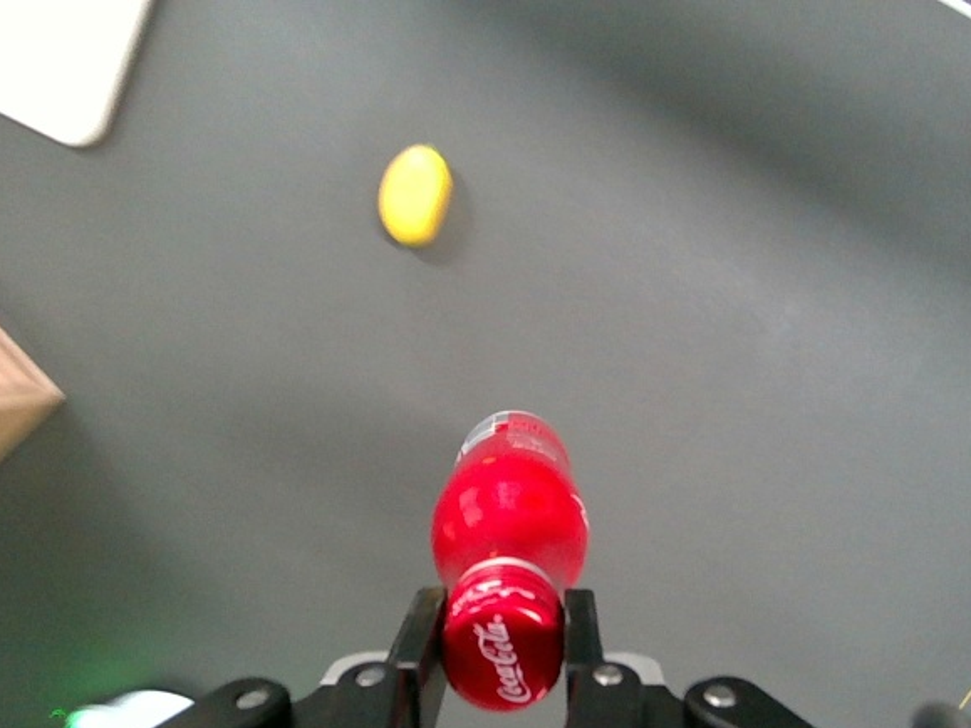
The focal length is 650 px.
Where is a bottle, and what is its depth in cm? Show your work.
Pixel: (508, 515)
Opposite edges: (435, 561), (584, 561)
Apparent size = 584 - 435 = 149 px
Physical size ~ 4.2 cm
Depth = focal length * physical size / apparent size = 650 * 4.2 / 149 = 18.3 cm
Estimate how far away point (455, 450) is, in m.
0.612
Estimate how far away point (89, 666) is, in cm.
65.9
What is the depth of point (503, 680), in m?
0.132
